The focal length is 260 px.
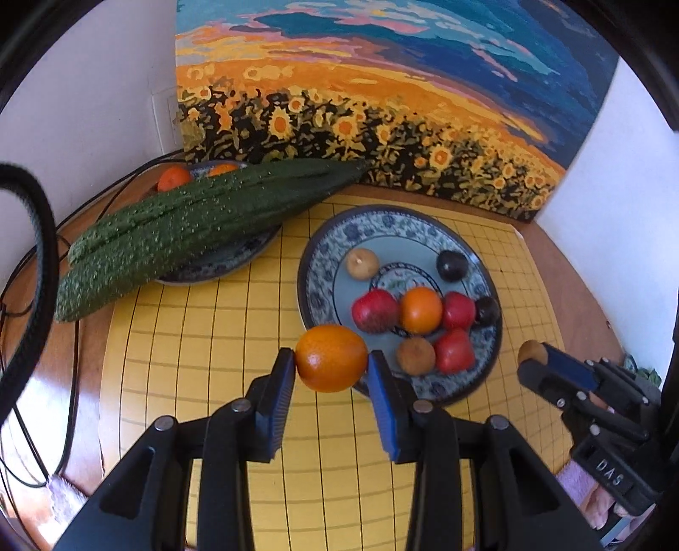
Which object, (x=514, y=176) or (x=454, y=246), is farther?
(x=514, y=176)

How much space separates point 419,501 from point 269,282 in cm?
17.3

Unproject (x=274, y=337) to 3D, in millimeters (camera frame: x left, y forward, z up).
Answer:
(37, 173, -33)

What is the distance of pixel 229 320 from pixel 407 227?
0.573ft

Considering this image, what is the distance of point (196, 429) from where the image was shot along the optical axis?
0.228 ft

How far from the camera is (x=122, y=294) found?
135 millimetres

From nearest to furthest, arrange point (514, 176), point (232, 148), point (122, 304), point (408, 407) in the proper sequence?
point (408, 407) → point (122, 304) → point (232, 148) → point (514, 176)

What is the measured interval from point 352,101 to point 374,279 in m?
0.17

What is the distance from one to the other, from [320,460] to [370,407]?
1.92 inches

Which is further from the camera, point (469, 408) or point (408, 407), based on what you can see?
point (469, 408)

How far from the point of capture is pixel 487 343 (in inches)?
7.18

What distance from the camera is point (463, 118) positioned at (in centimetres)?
19.8

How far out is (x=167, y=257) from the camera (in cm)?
14.2

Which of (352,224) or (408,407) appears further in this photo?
(352,224)

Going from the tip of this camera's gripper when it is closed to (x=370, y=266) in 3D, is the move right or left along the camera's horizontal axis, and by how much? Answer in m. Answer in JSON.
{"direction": "right", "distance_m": 0.030}

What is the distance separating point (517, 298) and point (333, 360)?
0.24 meters

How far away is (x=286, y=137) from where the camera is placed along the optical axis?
22.0cm

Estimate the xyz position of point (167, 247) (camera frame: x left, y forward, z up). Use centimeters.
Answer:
(10.1, 13.9, 2.6)

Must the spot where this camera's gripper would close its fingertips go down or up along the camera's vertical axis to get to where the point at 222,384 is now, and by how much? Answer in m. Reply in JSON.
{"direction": "down", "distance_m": 0.027}

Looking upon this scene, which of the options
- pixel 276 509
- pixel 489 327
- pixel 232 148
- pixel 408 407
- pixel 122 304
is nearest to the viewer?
pixel 408 407

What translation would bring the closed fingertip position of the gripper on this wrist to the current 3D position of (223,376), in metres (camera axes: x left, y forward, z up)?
(0.069, 0.023, -0.022)

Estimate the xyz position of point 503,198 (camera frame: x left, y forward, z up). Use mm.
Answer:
(-243, 284, 127)

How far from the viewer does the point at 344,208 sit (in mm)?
243

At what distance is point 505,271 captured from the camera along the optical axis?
24.7cm

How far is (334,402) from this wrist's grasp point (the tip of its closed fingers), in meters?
0.05

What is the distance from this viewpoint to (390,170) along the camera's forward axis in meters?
0.26

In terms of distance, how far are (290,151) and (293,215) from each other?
3.74 inches
